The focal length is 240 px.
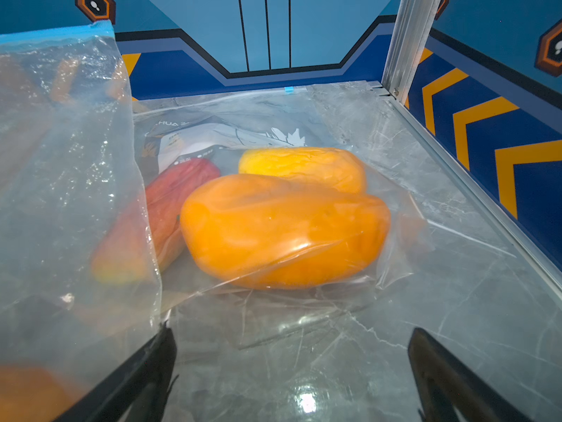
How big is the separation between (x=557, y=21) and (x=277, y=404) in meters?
0.38

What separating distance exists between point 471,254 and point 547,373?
8.0 centimetres

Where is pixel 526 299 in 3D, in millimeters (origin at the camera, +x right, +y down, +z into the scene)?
(185, 62, 170)

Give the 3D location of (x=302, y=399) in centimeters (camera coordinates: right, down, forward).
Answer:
(1.3, 10.4, 14.2)

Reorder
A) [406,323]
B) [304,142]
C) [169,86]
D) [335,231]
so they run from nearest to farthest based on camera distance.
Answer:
[335,231] → [406,323] → [304,142] → [169,86]

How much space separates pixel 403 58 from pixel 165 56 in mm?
393

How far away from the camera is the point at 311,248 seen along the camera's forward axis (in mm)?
138

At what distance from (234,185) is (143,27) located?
1.103 feet

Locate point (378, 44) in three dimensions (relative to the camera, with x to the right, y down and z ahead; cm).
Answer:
(17.3, -27.3, 40.3)

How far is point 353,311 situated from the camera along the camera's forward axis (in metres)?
0.17

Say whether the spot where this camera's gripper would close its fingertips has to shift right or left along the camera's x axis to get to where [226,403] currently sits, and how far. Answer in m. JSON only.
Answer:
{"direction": "left", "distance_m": 0.037}

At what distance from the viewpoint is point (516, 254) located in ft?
0.63

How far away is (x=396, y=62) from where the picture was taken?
40.5 cm

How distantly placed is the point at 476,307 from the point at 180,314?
0.22 meters

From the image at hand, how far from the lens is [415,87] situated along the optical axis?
0.41 metres

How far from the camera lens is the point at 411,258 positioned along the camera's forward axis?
0.637ft

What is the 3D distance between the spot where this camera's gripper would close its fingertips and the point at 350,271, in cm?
7.2

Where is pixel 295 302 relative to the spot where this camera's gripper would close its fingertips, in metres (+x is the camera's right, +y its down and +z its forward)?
(0.006, 0.014, 0.080)

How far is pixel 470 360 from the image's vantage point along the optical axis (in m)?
0.15

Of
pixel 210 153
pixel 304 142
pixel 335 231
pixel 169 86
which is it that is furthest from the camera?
pixel 169 86

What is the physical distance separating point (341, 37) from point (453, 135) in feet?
0.76

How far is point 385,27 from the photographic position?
0.39 m

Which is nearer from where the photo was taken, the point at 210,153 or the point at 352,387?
the point at 352,387

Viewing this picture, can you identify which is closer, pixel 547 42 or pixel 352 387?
pixel 352 387

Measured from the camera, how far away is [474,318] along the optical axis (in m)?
0.16

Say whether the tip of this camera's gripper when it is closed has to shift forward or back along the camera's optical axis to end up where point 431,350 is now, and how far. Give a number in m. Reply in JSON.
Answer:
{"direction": "back", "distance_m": 0.017}

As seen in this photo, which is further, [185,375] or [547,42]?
[547,42]
